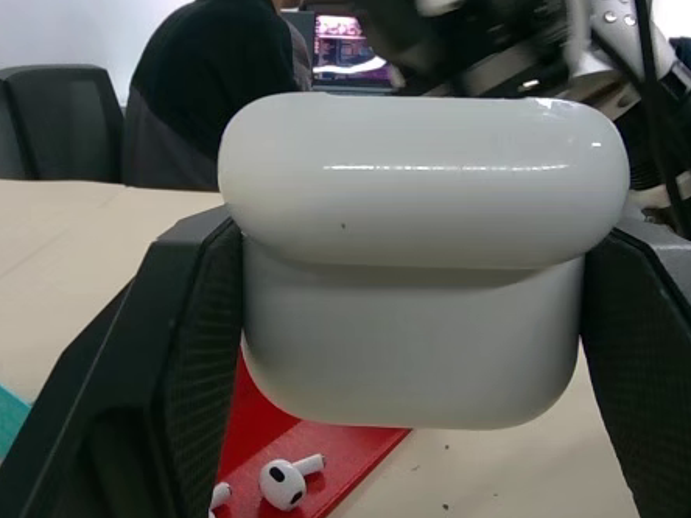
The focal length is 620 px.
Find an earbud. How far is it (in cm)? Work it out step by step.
Pixel: (282, 479)
Endpoints: (270, 462), (305, 486)
Size in the image = √((305 − 270)² + (486 − 462)²) = 42 px
True size ≈ 1.7 cm
Depth = focal length × true size / size in the image = 620 × 1.7 / 42 = 25.1 cm
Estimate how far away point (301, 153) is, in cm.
7.6
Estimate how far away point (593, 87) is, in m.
0.245
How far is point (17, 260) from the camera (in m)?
0.509
